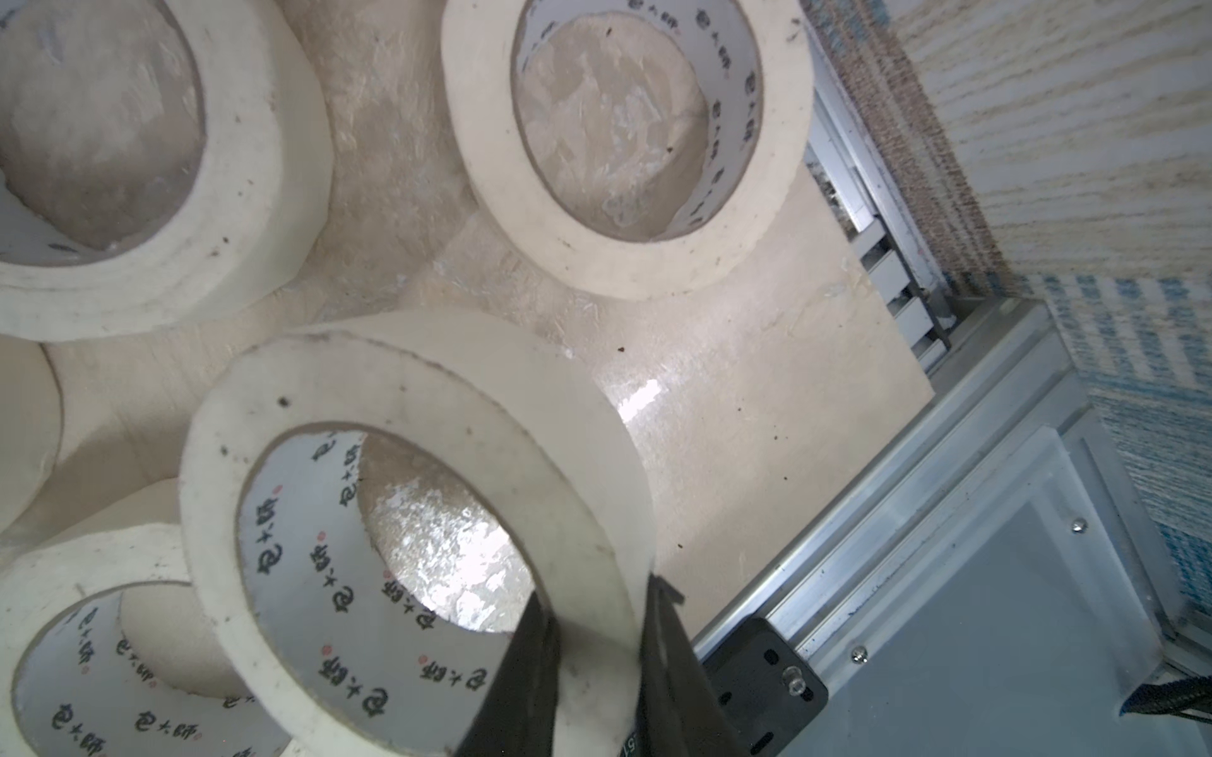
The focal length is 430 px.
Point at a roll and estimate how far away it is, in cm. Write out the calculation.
Pixel: (742, 43)
Opposite edges: (459, 149), (803, 149)
Apparent size = 803 - 459 = 344 px
Real size ≈ 11.2 cm
Distance from the camera = focal length * real size / apparent size = 430 * 11.2 / 344 = 14.0 cm
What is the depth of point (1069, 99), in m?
0.16
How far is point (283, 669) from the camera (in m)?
0.10
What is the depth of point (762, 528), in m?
0.22
